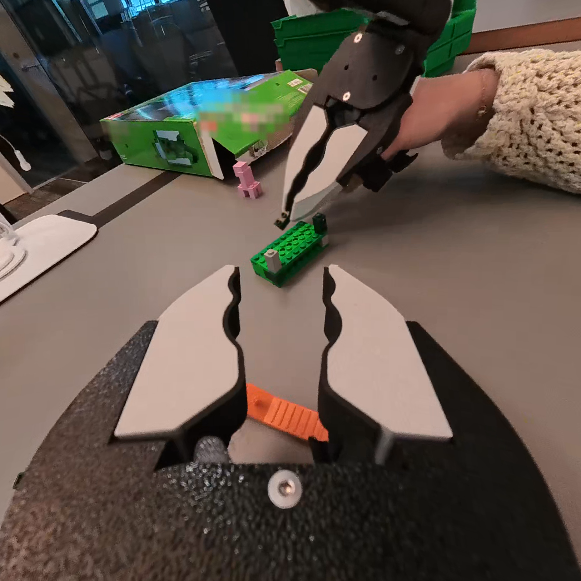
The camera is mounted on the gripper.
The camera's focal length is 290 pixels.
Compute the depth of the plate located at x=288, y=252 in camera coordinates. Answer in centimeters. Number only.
23.8

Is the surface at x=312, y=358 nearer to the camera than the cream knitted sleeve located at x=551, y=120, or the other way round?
surface at x=312, y=358

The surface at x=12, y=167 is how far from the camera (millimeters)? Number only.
2763

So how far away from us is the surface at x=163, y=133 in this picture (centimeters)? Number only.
40.6

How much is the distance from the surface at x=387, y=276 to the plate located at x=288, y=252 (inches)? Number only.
3.2

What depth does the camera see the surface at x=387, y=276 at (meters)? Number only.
0.224

